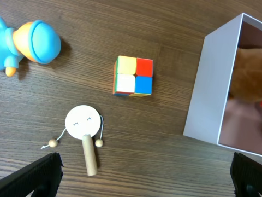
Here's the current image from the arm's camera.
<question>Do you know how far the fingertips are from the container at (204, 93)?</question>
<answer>216 millimetres</answer>
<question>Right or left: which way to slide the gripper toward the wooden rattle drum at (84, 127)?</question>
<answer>Left</answer>
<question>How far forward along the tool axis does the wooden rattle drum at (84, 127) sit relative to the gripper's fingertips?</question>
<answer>145 millimetres</answer>
